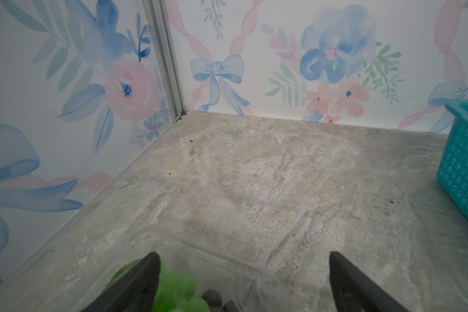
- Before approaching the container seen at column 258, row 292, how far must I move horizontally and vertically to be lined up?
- right 1.2 cm; down 9.2 cm
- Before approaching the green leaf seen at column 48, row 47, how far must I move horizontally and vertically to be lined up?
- left 26.9 cm; up 10.9 cm
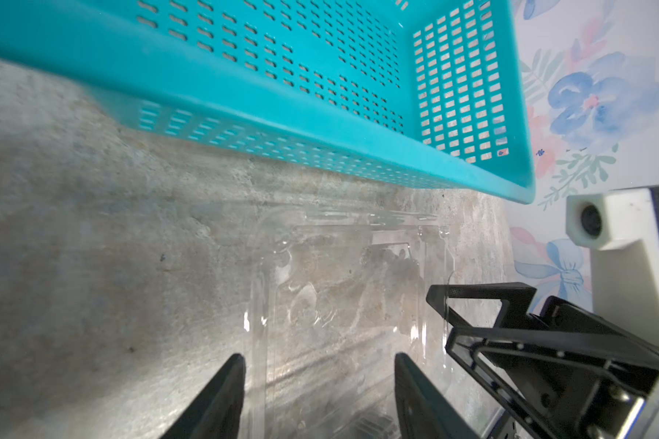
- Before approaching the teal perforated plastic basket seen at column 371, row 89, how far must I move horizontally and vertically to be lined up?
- right 5.3 cm; up 9.0 cm
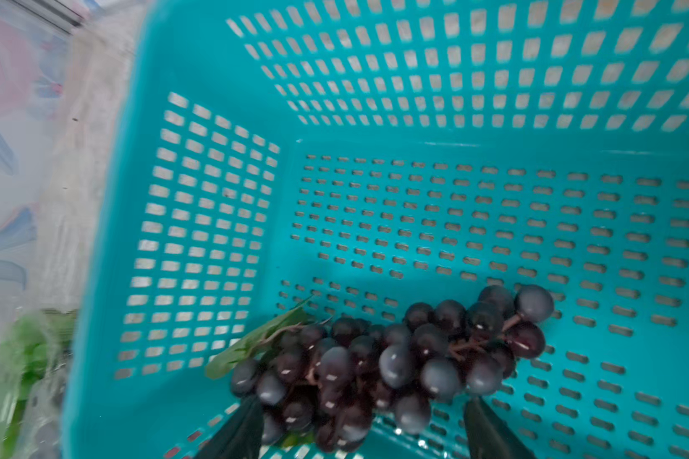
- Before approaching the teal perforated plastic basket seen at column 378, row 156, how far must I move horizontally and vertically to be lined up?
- right 0.0 cm; up 5.4 cm
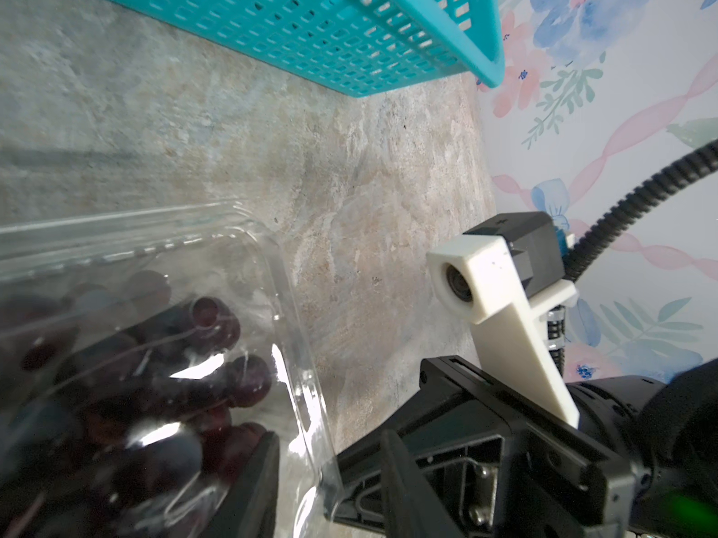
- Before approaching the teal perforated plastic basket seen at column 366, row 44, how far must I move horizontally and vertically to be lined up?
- right 2.0 cm; up 11.7 cm
